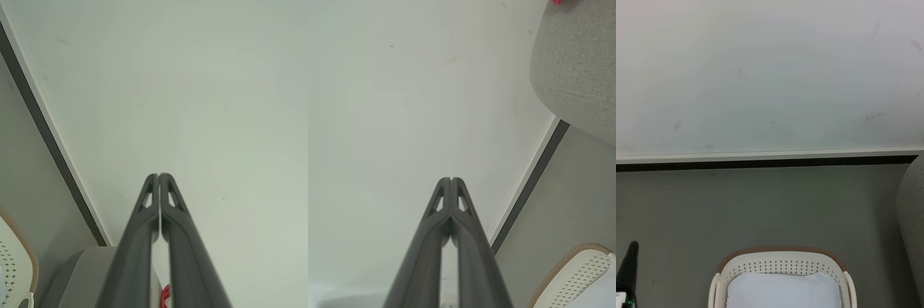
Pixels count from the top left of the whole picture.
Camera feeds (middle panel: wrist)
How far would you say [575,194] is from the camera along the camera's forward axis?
622 millimetres

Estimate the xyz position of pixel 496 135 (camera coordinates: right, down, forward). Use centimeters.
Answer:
(11.1, -6.0, 69.6)

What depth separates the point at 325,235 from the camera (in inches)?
29.63

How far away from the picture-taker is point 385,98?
0.595 m

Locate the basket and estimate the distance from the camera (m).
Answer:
(581, 267), 0.434 m

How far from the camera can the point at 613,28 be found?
0.686ft

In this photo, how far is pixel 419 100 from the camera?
61.1 cm

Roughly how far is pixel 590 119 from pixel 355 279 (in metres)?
1.065

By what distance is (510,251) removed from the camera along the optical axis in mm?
842

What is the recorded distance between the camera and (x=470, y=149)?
70.1 cm

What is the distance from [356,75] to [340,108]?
0.348 feet

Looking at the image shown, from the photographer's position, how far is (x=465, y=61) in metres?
0.590

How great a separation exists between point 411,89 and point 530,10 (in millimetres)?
373

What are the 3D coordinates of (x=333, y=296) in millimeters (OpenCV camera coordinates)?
(-610, 674, 899)

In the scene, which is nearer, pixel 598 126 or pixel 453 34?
pixel 598 126

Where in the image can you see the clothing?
(557, 2)

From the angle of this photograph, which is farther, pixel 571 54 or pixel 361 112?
pixel 361 112

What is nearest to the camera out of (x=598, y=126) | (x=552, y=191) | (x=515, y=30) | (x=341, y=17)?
(x=598, y=126)

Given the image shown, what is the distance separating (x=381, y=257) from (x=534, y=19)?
990mm
